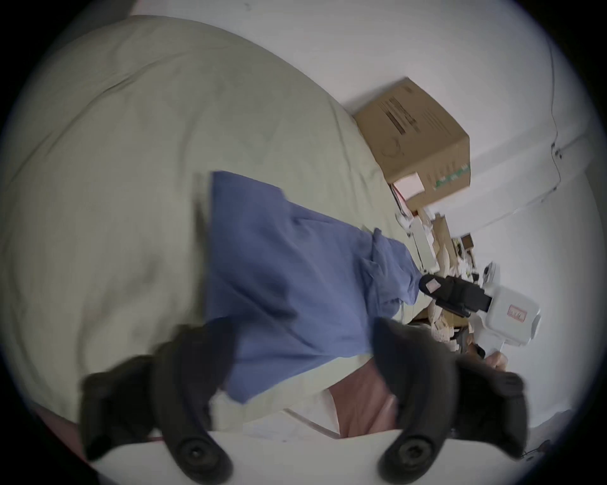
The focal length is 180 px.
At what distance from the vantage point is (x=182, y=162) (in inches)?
5.10

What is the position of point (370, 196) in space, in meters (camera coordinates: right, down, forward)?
(0.180, -0.127, 0.456)

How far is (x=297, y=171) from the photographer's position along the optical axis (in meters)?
0.251

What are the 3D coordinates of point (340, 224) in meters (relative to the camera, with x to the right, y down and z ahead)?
(0.055, -0.030, 0.270)

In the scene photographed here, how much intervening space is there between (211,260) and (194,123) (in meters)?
0.160

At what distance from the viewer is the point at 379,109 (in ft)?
2.719

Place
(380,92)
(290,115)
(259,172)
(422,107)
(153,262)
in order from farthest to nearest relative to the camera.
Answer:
(380,92) > (422,107) > (290,115) > (259,172) > (153,262)

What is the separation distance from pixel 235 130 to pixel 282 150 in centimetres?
7.7

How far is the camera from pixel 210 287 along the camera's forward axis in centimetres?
11.4

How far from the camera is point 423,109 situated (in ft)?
2.067

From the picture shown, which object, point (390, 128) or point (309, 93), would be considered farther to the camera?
point (390, 128)

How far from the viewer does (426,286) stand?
242 millimetres

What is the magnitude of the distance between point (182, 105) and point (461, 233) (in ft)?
11.179

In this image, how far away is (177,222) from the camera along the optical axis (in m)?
0.115

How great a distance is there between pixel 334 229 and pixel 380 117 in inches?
39.50

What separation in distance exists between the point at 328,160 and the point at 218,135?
0.237m

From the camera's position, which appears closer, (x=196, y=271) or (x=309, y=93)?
(x=196, y=271)

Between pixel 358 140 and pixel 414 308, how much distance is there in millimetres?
692

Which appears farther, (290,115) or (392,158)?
(392,158)

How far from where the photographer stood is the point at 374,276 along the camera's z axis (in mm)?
260

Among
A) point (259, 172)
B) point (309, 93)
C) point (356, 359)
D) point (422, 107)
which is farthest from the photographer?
point (422, 107)

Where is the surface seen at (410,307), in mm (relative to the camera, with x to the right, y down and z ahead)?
(299, 180, 430)

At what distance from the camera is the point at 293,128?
11.72 inches
